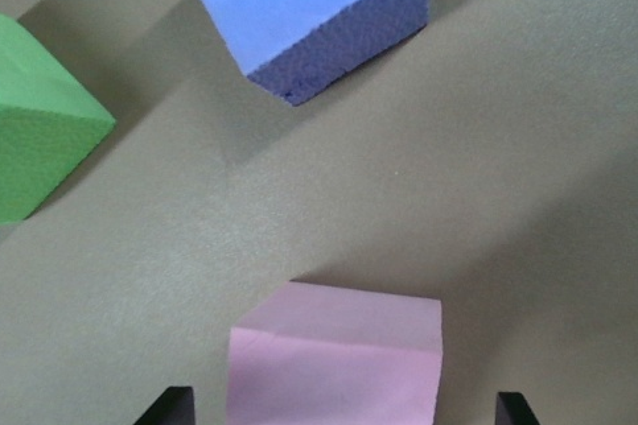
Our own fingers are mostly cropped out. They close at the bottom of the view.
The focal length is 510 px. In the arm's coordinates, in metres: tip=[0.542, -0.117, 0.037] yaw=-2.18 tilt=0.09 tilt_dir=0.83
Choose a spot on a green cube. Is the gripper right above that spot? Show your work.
Green cube: at (25, 124)
Where the gripper would land: (345, 416)
Error right in the image ≈ -0.100 m
Error up in the image ≈ 0.096 m
Image right, in the arm's axes = (cos(yaw), sin(yaw)) = (cos(-2.18), sin(-2.18)) = (-0.572, -0.820)
Image up, in the arm's axes = (-sin(yaw), cos(yaw)) = (0.820, -0.572)
Move = error right × image right + error up × image up = -0.100 × (-0.572, -0.820) + 0.096 × (0.820, -0.572) = (0.136, 0.027) m
New position = tip + move = (0.542, -0.117) + (0.136, 0.027) = (0.678, -0.090) m
Distance to move = √(0.136² + 0.027²) = 0.139 m
Lined up (within 0.02 m)? 0.139 ≥ 0.02, so no
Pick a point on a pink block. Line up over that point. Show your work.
Pink block: at (337, 366)
Where the gripper would land: (345, 416)
Error right in the image ≈ 0.001 m
Error up in the image ≈ 0.024 m
Image right, in the arm's axes = (cos(yaw), sin(yaw)) = (cos(-2.18), sin(-2.18)) = (-0.572, -0.820)
Image up, in the arm's axes = (-sin(yaw), cos(yaw)) = (0.820, -0.572)
Move = error right × image right + error up × image up = 0.001 × (-0.572, -0.820) + 0.024 × (0.820, -0.572) = (0.019, -0.015) m
New position = tip + move = (0.542, -0.117) + (0.019, -0.015) = (0.561, -0.132) m
Distance to move = √(0.019² + (-0.015)²) = 0.024 m
Lined up to begin with (within 0.02 m)? 0.024 ≥ 0.02, so no
